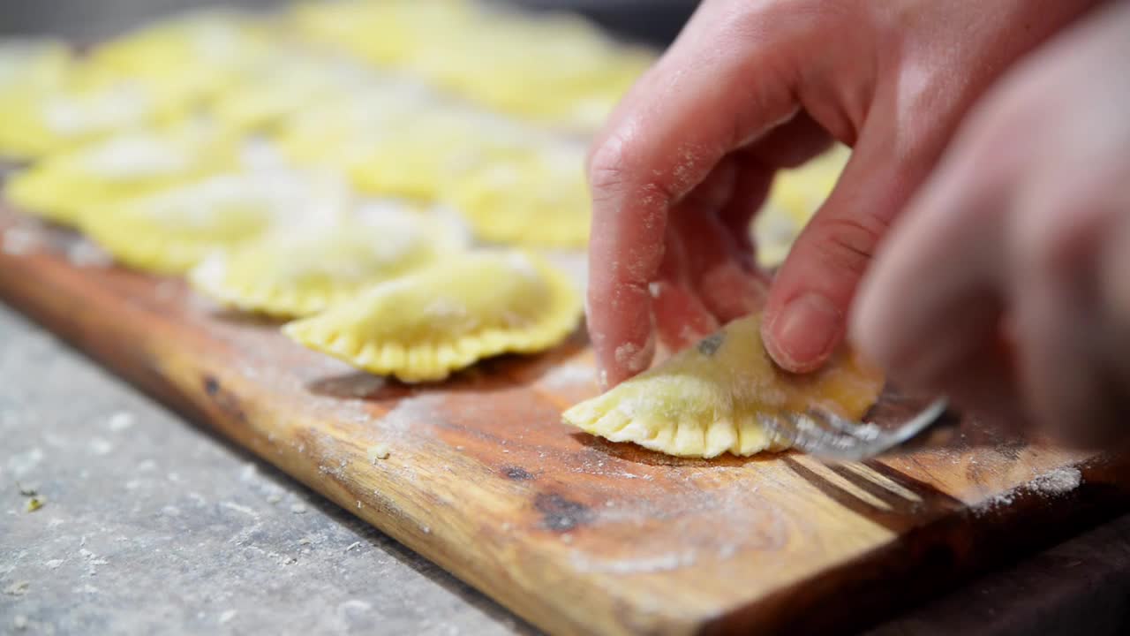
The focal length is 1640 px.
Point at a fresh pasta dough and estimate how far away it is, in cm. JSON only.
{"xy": [722, 397], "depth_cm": 42.2}
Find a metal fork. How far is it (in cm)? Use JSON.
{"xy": [847, 434], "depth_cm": 39.9}
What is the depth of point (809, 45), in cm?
41.3
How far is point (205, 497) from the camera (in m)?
0.44
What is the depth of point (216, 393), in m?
0.47
